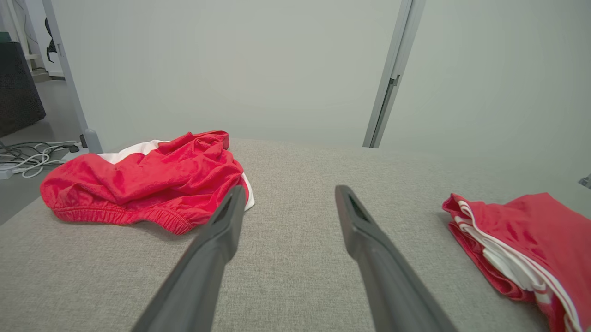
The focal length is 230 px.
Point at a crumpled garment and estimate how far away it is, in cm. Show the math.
Pixel: (148, 179)
Opposite edges: (52, 211), (243, 171)
Span in the image = sqrt((243 - 52)^2 + (211 - 171)^2) = 195 px
Real span ≈ 21.1 cm
Distance from the camera = focal length * real span / span in the image = 230 * 21.1 / 195 = 24.9 cm
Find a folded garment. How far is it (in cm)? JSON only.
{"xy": [521, 235], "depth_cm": 23.9}
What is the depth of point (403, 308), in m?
0.056
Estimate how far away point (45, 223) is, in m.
0.242
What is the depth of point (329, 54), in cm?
68.6
